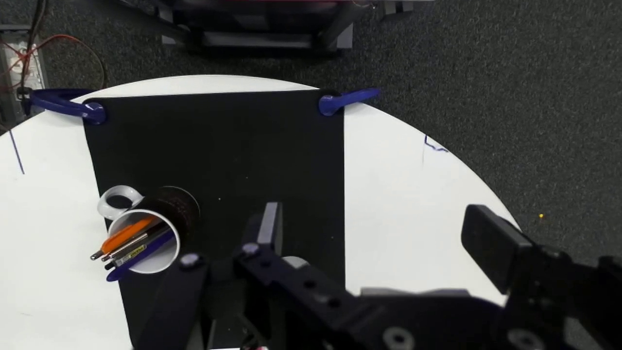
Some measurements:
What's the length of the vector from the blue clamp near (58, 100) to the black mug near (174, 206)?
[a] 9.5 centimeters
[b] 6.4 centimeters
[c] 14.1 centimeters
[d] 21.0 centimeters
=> [d] 21.0 centimeters
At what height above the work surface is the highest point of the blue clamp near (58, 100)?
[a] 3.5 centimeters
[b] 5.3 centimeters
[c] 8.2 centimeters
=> [a] 3.5 centimeters
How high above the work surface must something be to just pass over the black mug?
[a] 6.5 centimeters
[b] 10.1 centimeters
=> [b] 10.1 centimeters
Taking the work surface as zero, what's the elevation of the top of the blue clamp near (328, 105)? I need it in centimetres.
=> 1.6 centimeters.
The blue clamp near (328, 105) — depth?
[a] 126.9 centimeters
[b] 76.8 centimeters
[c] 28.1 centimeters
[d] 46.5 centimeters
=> [d] 46.5 centimeters
